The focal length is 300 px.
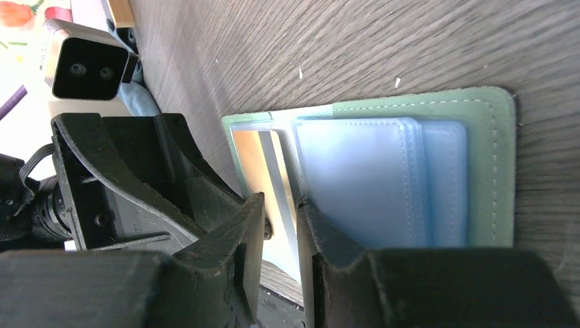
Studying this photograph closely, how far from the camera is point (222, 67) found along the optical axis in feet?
0.637

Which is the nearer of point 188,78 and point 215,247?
point 215,247

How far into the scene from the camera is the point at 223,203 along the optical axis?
0.192 m

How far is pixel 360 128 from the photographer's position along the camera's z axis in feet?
0.322

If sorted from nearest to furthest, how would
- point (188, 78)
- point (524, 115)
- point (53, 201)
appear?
point (524, 115) → point (53, 201) → point (188, 78)

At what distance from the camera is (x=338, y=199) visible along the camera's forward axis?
0.385ft

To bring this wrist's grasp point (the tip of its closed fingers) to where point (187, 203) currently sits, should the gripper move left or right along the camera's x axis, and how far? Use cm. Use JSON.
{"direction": "left", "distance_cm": 6.6}

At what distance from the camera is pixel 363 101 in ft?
0.332

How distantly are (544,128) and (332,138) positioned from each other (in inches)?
2.41

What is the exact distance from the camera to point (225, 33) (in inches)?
7.02

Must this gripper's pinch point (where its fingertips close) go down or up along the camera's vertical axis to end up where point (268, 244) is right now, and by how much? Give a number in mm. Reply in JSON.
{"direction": "down", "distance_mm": 33}

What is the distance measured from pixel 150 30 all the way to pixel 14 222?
0.763 ft

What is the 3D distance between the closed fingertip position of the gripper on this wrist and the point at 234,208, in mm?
49

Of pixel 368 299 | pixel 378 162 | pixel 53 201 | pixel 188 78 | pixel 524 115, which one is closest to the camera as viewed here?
pixel 368 299

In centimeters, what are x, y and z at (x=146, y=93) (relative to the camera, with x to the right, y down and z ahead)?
(-20.3, -10.8, 42.5)

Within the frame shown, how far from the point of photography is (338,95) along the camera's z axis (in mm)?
112

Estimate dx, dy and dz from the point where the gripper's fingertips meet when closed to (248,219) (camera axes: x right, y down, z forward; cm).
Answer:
(-1.1, 0.1, -4.2)

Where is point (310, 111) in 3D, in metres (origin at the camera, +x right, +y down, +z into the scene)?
(0.010, -0.024, 0.125)

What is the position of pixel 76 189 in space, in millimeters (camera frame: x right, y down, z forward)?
(-115, 12, 161)

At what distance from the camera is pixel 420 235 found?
90mm

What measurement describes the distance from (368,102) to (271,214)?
0.324ft

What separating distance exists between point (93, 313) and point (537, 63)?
0.086m

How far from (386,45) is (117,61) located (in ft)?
0.605

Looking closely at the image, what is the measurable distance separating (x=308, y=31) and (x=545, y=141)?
3.39 inches

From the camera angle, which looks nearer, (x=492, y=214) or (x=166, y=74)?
(x=492, y=214)

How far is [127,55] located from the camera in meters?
0.201

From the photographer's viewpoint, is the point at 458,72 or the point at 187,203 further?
the point at 187,203
